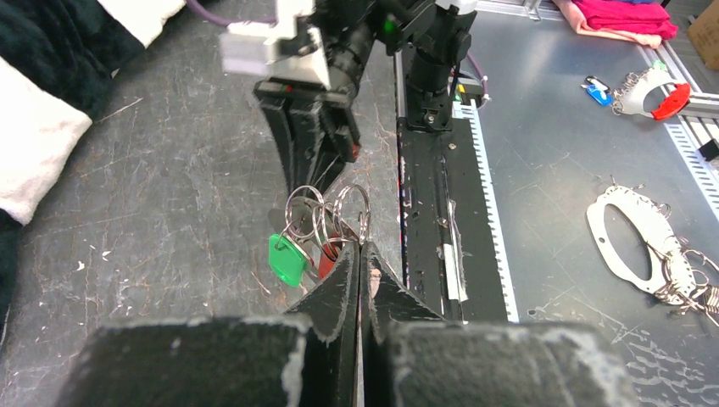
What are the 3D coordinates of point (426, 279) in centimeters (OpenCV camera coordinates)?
(7.1, 8.6, 42.5)

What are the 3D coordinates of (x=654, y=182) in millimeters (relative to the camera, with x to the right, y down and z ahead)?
(437, -33, 548)

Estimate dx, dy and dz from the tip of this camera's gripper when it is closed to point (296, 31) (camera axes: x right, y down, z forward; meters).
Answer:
(-0.042, -0.130, 0.085)

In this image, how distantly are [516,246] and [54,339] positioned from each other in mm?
508

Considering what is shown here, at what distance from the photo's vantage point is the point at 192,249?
0.411 m

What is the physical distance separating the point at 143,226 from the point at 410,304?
424 millimetres

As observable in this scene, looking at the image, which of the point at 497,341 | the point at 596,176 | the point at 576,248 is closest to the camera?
the point at 497,341

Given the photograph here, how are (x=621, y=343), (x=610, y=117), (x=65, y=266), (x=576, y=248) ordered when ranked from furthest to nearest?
(x=610, y=117), (x=576, y=248), (x=621, y=343), (x=65, y=266)

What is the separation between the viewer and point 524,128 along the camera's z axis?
1.894 ft

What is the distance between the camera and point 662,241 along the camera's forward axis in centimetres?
48.5

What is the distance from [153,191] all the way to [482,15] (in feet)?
2.243

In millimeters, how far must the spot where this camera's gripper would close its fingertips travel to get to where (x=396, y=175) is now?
359

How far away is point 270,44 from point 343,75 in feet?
0.321

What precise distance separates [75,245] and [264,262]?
0.673ft

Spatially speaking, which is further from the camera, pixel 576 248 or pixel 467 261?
pixel 576 248

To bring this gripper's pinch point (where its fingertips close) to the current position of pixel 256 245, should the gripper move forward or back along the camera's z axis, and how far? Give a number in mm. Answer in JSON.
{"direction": "forward", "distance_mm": 274}

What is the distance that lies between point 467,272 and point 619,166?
0.327 metres

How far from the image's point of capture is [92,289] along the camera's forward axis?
1.231ft

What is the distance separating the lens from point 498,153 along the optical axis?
0.541 meters

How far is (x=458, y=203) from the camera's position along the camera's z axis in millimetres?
485

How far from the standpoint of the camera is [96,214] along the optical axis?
41.9 cm

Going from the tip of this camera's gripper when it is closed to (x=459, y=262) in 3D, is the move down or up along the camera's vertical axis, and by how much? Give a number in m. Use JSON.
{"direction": "down", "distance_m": 0.050}

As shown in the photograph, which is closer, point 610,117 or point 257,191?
point 257,191

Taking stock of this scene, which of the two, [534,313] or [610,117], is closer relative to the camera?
[534,313]

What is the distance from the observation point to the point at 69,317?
35.9cm

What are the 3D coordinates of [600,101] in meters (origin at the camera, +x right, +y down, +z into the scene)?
(0.410, -0.180, 0.632)

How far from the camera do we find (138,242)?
40.8 cm
